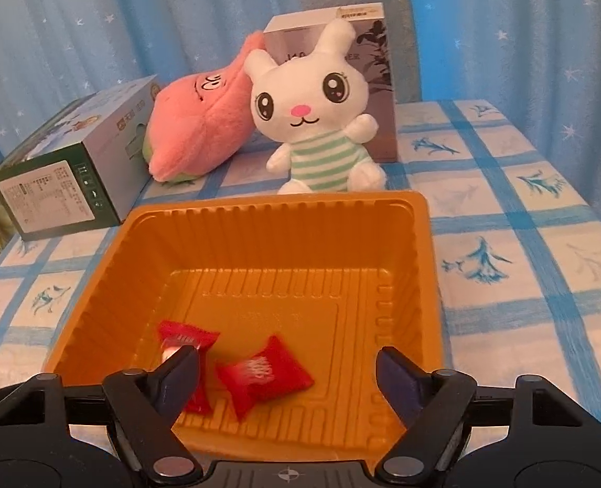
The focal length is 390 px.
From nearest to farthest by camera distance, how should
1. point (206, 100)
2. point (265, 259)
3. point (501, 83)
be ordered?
1. point (265, 259)
2. point (206, 100)
3. point (501, 83)

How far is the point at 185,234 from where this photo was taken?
1.194 feet

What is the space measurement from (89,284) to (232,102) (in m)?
0.28

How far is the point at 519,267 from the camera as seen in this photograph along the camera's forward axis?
0.32 m

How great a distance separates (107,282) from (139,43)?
2.060ft

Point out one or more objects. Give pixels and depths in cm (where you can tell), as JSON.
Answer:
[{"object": "pillow candy", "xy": [264, 377], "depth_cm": 25.6}, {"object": "twist candy", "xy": [184, 338]}, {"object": "orange tray", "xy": [431, 264], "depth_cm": 25.4}]

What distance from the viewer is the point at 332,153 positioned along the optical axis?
0.38m

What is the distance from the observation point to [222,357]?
11.98 inches

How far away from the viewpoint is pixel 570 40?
0.46 metres

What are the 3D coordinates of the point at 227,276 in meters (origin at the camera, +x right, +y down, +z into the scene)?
(-0.069, 0.031, 0.369)

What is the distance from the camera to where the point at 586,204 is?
1.157 feet

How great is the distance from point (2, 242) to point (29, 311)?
0.89m

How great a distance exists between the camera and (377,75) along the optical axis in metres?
0.41

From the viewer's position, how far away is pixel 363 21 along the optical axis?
36.3cm

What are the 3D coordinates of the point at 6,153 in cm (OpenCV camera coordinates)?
(-99.6, -32.3, 103.6)

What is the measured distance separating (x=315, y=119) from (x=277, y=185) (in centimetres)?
13.6

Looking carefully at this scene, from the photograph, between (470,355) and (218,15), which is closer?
(470,355)

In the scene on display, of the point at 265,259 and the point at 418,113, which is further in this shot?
the point at 418,113
